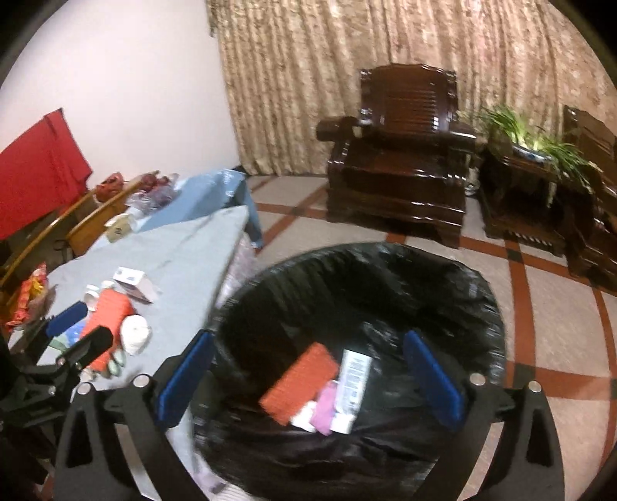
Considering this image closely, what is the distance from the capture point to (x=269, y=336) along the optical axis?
0.324m

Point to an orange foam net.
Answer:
(299, 381)

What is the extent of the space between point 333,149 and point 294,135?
1052 mm

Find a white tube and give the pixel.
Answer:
(353, 385)

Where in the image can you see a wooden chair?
(91,219)

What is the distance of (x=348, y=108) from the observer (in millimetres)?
1673

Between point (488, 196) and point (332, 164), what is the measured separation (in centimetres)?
101.7

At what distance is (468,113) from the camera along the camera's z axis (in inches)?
43.13

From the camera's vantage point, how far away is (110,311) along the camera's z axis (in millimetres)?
284

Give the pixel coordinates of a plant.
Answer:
(514, 130)

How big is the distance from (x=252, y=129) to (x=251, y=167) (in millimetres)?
464

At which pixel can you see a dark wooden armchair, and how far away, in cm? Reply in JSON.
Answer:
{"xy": [401, 170], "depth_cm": 107.5}

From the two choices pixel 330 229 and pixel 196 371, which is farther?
pixel 330 229

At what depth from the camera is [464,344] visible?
201mm

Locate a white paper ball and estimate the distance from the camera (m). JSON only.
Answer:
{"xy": [135, 333], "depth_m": 0.273}

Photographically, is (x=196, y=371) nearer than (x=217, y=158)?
Yes

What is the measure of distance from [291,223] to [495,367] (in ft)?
4.735

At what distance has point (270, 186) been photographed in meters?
2.175

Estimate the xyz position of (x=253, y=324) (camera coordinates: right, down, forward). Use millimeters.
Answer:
(-76, 84, 312)

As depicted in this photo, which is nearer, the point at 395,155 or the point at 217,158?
the point at 395,155

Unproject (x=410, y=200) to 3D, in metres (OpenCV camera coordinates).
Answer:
(0.516, -0.317, 1.095)

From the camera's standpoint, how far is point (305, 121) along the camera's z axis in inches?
76.00

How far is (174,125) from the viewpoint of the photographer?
1.690 metres
